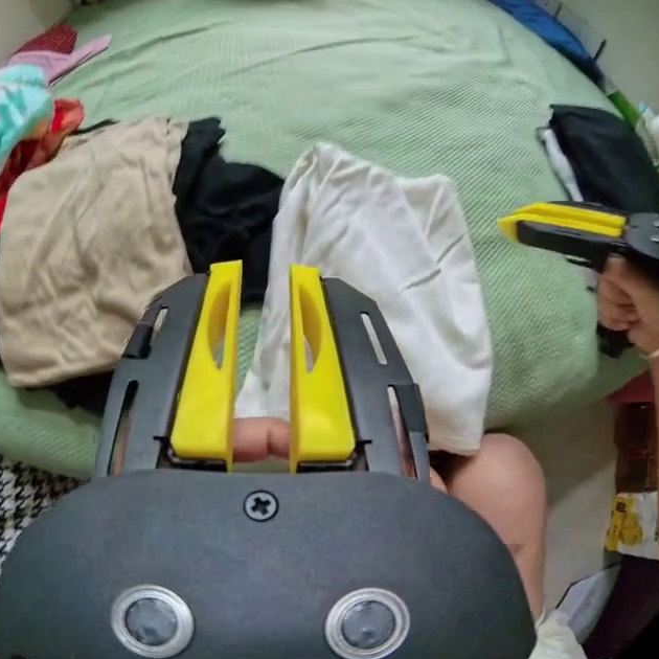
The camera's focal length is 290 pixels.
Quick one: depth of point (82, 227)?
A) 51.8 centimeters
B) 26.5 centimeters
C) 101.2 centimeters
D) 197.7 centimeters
B
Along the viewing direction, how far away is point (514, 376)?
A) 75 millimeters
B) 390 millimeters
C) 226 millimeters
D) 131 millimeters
B
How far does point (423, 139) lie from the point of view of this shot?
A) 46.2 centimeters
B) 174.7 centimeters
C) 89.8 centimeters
A
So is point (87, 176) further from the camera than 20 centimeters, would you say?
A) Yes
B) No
A
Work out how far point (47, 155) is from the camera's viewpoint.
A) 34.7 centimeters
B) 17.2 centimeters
A
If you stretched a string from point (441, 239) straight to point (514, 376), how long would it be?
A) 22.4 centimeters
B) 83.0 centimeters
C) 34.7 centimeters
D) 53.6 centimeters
A
